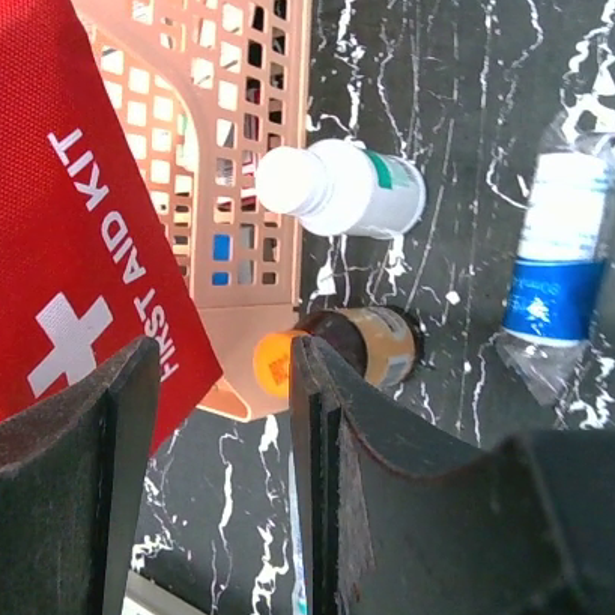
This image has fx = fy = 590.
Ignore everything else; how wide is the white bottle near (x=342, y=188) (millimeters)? About 44mm across.
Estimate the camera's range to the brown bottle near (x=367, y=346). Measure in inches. Looks like 10.9in.
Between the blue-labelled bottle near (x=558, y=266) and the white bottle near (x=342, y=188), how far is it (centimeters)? About 9.7cm, straight-line.
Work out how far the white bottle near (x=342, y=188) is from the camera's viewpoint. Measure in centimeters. It's roughly 26.3cm from the lens.
